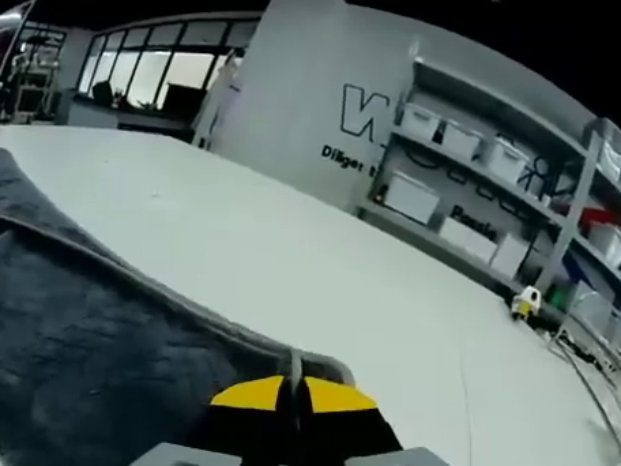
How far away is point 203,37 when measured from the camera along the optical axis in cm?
349.0

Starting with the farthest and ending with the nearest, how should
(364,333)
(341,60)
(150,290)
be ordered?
(341,60)
(364,333)
(150,290)

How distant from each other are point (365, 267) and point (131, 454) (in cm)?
43.4

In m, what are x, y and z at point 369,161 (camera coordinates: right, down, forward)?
(0.534, -0.640, 2.500)

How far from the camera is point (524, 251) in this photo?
68.80 inches

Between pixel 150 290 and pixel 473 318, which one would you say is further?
pixel 473 318

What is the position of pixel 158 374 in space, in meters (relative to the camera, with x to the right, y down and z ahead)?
(-0.083, 0.078, 0.130)

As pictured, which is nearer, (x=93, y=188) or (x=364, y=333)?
(x=364, y=333)

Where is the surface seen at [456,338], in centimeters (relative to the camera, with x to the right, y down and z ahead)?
(20.9, 14.5, 35.1)

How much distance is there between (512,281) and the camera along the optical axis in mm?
1664

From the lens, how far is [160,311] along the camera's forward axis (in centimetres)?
17.2

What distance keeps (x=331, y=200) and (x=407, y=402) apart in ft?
8.22

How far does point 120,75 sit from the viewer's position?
4.26 meters

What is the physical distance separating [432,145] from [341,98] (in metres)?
1.13

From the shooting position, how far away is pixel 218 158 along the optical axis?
0.98 m

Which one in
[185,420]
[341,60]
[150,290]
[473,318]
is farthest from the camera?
[341,60]

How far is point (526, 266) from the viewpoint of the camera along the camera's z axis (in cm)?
197.2

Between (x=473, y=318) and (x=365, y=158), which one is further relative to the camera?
(x=365, y=158)

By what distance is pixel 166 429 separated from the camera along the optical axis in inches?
4.04

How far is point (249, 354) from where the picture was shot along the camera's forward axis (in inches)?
6.24

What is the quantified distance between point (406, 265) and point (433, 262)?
0.22 meters

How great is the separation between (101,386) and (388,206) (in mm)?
2164

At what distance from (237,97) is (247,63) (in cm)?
39.5
